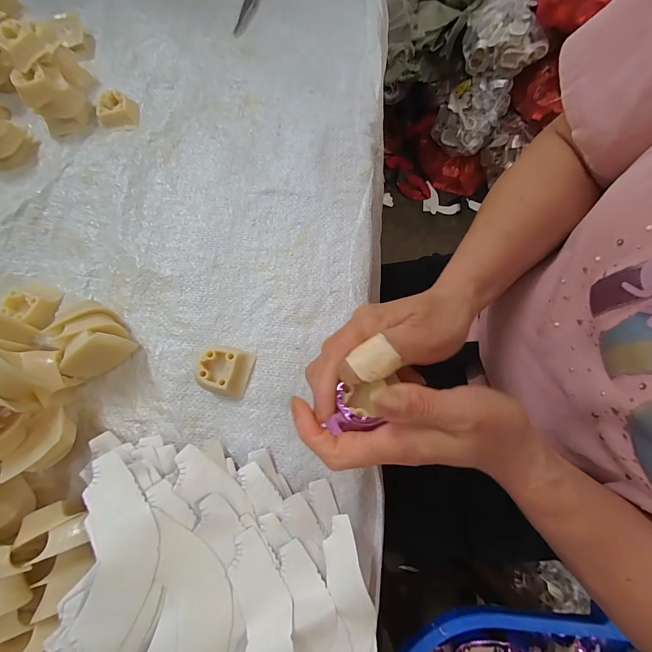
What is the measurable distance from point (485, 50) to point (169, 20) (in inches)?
34.31

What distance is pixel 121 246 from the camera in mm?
307

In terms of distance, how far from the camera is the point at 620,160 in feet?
0.723

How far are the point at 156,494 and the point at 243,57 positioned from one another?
0.438m

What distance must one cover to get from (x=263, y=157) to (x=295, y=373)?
22.4cm

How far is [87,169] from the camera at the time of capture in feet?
1.066

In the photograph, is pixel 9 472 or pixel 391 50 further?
pixel 391 50

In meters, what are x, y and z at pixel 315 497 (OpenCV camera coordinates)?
(-0.008, 0.126, 0.244)

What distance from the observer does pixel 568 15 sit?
80.4 centimetres

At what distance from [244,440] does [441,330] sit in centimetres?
17.3

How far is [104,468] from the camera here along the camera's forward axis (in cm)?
21.3

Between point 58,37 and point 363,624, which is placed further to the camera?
point 58,37

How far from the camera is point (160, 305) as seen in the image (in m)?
0.294

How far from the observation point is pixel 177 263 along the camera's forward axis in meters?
0.304

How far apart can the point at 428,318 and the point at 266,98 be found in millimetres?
316

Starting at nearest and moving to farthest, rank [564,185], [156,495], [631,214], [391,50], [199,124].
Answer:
[631,214] → [156,495] → [564,185] → [199,124] → [391,50]

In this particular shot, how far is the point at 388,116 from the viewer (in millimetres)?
1155

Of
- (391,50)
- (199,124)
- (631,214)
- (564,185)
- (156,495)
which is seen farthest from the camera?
(391,50)

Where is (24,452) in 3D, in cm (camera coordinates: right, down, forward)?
(-19.1, 8.0, 21.0)

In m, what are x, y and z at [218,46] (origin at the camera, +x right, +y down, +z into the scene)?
(-0.121, -0.315, 0.371)

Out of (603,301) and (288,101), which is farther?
(288,101)

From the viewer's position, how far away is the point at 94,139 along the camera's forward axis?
1.110ft

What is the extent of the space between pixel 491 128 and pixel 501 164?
0.112 m
